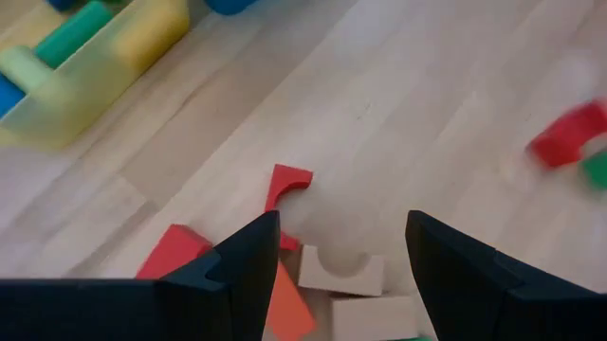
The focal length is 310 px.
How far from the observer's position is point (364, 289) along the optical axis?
0.218m

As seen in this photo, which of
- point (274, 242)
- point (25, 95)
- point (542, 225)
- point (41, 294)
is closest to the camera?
point (41, 294)

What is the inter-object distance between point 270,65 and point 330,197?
0.428ft

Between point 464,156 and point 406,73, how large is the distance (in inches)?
3.69

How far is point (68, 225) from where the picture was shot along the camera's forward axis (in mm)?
236

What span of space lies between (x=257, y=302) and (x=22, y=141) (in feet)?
0.758

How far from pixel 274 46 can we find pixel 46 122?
187mm

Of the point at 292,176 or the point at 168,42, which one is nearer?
the point at 292,176

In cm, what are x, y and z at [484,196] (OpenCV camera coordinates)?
(15.8, 2.0, 27.1)

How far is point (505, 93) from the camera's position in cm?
29.3

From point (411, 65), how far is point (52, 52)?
0.299 m

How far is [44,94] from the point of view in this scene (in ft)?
0.648

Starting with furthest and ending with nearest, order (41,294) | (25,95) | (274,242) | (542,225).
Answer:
(542,225), (25,95), (274,242), (41,294)

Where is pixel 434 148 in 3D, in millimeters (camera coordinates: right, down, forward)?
(116, -23, 276)

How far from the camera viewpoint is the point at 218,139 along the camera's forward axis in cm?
26.0

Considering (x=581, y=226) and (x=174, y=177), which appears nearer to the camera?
(x=174, y=177)

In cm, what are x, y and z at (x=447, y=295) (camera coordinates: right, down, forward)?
(3.6, 3.1, 7.8)

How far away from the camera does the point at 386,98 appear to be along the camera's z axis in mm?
281

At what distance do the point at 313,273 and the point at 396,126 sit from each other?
14.9cm

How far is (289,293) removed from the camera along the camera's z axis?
8.37 inches

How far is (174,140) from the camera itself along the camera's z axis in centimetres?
25.6

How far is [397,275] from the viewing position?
0.823 feet
